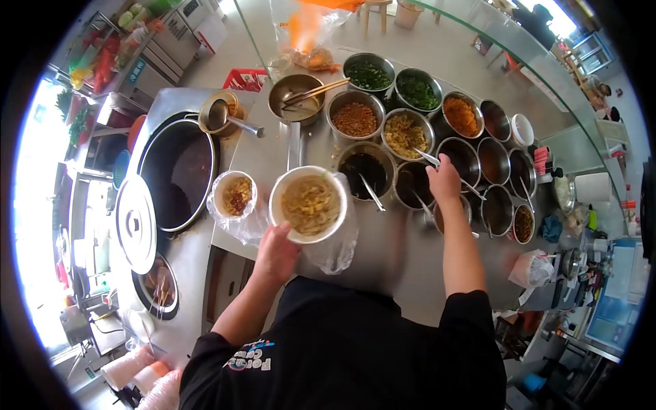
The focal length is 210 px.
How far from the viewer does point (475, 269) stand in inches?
12.90

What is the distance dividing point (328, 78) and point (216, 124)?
0.416 m

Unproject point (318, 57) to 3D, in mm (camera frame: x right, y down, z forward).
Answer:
(-54, -498, 553)

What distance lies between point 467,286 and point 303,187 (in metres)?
0.361

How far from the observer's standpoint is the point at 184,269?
587 mm

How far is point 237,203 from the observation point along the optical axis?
50.7cm

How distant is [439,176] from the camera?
42.4 cm

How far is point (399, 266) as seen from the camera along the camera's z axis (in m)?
0.751

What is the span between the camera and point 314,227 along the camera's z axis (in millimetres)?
381

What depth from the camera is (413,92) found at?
54.3 cm

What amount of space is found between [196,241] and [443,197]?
733mm

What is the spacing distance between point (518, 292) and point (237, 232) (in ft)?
3.404

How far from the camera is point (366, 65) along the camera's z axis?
1.778 ft

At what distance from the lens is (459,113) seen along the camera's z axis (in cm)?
54.4

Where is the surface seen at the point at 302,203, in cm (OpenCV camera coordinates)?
(-5.8, -1.3, 37.3)

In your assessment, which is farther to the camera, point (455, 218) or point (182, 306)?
point (182, 306)

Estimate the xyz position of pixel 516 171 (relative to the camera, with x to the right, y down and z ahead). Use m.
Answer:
(0.671, -0.144, 0.551)

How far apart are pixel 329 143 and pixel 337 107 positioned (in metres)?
0.126

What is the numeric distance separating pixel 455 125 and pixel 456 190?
12.91 inches
